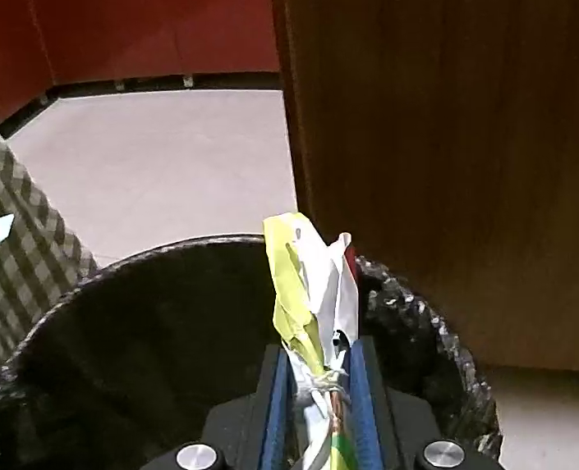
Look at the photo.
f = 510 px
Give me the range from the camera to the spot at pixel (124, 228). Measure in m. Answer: 1.229 m.
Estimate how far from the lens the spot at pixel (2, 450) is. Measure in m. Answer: 0.180 m.
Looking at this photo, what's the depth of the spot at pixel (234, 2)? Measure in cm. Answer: 154.7 cm.
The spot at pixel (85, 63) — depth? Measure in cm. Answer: 184.8 cm.
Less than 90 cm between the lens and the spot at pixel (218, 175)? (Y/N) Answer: N.
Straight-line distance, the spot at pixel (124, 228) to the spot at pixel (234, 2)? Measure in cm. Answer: 85.0 cm.
